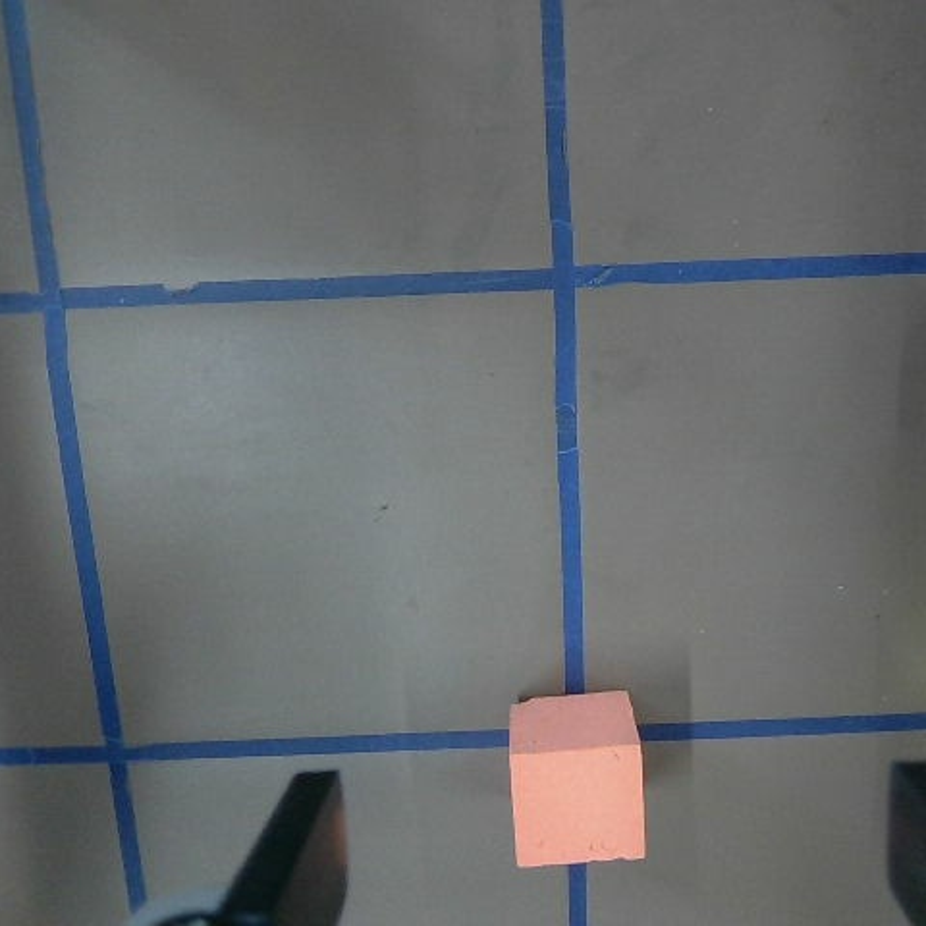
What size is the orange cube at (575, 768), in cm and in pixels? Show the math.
Physical span ≈ 8.0 cm
Opposite edges: (571, 694), (582, 861)
Span in pixels = √((582 − 571)² + (861 − 694)²) = 167 px
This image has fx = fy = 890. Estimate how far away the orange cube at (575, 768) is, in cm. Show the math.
Distance from the camera = focal length × physical span ÷ span in pixels = 890 × 8.0 ÷ 167 = 42.6 cm
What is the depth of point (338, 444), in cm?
44.3
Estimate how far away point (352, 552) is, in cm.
45.5
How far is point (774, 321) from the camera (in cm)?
43.3
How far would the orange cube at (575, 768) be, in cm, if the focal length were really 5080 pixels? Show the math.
Distance from the camera = focal length × physical span ÷ span in pixels = 5080 × 8.0 ÷ 167 = 243.4 cm
